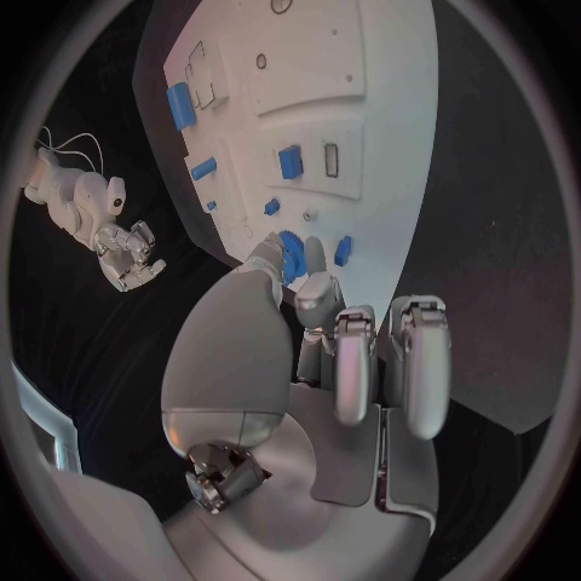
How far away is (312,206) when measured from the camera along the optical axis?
0.174 meters

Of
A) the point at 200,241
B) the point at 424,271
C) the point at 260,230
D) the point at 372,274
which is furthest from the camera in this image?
the point at 200,241

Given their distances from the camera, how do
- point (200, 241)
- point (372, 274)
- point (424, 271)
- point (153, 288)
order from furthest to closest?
point (153, 288) → point (200, 241) → point (372, 274) → point (424, 271)

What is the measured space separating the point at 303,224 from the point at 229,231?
0.208 m

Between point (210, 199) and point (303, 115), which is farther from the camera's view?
point (210, 199)

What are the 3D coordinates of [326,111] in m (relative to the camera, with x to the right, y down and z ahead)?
(0.027, -0.118, 0.104)

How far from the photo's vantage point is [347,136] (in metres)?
0.103

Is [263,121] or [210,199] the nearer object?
[263,121]

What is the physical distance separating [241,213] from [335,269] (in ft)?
0.543

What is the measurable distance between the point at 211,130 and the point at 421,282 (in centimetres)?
31.6

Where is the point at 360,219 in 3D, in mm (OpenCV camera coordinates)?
(65, -56, 149)

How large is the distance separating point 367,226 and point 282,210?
4.32 inches

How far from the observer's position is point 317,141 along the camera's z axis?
0.389 feet

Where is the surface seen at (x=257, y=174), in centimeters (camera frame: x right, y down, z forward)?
(-4.7, -12.1, 19.2)

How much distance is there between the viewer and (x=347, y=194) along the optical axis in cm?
13.4

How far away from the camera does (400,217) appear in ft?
0.397

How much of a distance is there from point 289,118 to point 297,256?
134mm

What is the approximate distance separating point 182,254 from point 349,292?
1.264 meters

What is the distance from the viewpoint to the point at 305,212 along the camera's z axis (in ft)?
0.545

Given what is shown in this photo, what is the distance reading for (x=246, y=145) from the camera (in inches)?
6.73

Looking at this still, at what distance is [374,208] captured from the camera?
132 mm

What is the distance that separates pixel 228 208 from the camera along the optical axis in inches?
10.15

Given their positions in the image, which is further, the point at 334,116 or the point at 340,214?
the point at 340,214
